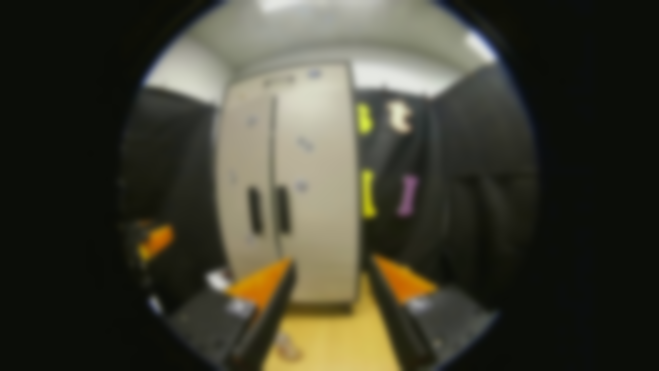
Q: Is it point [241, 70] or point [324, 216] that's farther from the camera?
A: point [241, 70]
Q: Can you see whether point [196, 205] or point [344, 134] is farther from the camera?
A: point [196, 205]
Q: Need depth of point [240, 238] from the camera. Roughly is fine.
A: 16 in
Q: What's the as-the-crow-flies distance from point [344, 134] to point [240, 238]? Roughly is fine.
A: 15 in
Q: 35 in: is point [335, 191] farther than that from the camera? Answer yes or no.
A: no
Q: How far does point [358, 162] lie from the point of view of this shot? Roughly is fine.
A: 15 in
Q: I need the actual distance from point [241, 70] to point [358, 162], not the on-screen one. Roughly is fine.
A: 75 in
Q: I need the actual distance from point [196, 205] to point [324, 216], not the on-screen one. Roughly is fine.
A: 30 in
